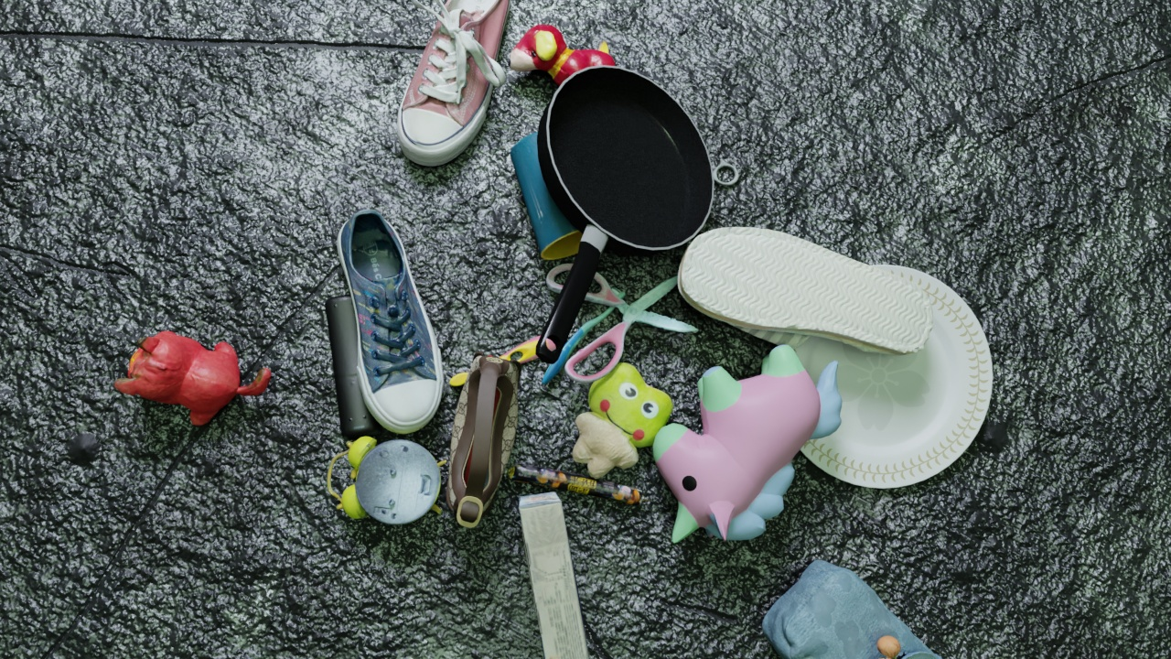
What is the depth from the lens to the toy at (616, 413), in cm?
87.9
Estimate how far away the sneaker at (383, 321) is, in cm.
84.6
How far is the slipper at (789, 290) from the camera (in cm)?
87.8
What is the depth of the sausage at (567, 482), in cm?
87.7
